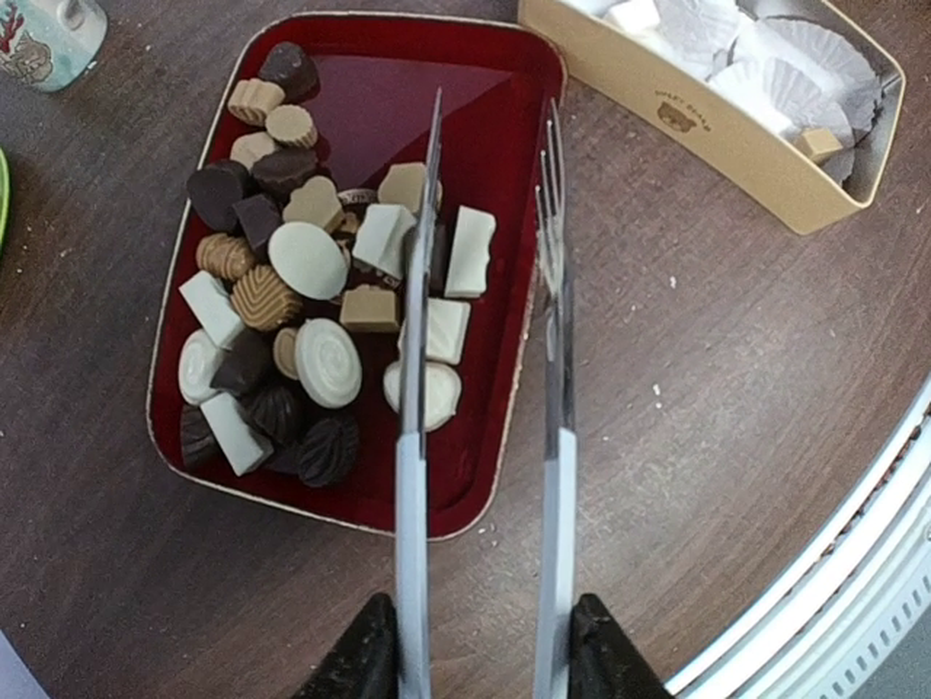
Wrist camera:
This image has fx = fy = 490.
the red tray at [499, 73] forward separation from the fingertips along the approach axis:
19.4 centimetres
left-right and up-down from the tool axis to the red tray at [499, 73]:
0.8 centimetres right / 13.0 centimetres up
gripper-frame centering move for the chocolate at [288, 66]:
9.7 centimetres left / 13.9 centimetres up
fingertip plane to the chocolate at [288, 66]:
18.0 centimetres
